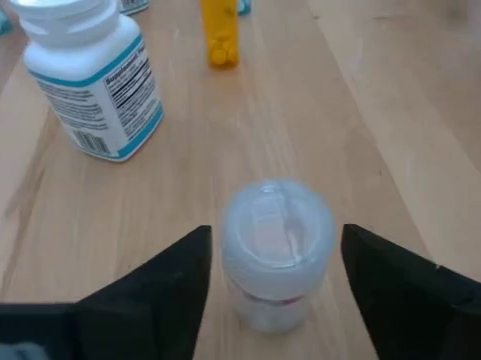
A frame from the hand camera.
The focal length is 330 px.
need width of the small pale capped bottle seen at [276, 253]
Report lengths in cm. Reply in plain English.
From the image, the width of the small pale capped bottle seen at [276, 253] is estimated at 3cm.
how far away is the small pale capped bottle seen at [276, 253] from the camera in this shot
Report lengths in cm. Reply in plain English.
From the lens, the small pale capped bottle seen at [276, 253] is about 9cm away.
